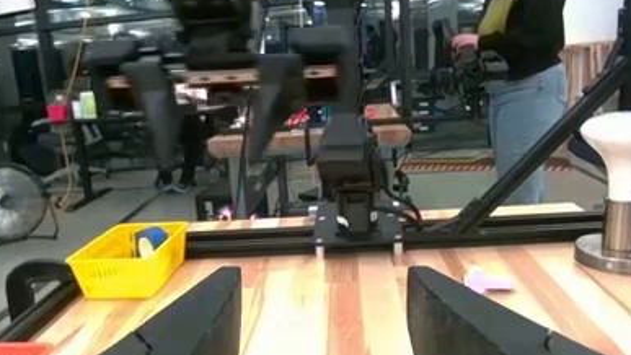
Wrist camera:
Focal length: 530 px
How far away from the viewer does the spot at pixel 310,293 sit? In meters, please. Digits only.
0.624

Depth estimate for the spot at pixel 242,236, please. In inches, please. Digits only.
31.7

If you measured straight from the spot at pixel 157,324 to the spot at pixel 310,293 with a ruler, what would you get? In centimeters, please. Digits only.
56.2

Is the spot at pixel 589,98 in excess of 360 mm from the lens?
Yep

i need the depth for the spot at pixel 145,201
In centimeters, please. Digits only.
435.9

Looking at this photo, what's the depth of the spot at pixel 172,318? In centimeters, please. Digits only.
7.7

